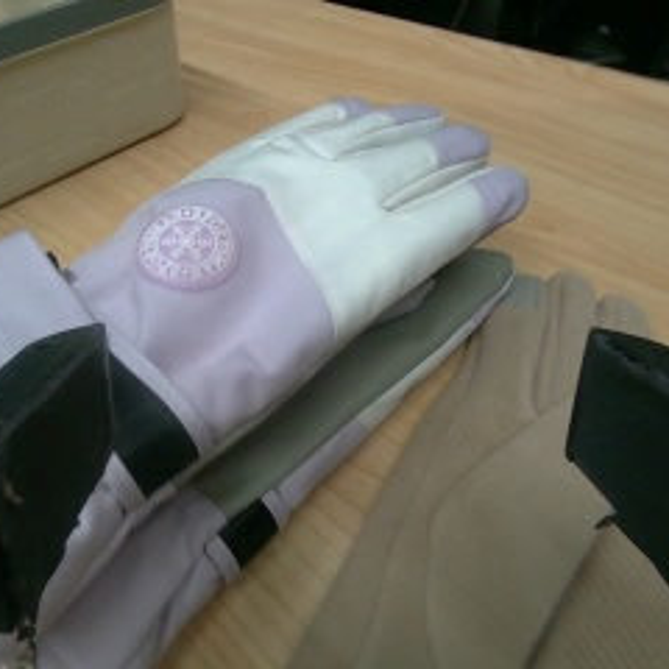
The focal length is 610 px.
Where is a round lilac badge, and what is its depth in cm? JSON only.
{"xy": [188, 241], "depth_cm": 17.3}
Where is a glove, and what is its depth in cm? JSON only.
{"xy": [461, 570], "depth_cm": 17.1}
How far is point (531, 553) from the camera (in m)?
0.16
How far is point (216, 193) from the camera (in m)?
0.19
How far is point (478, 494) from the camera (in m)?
0.18
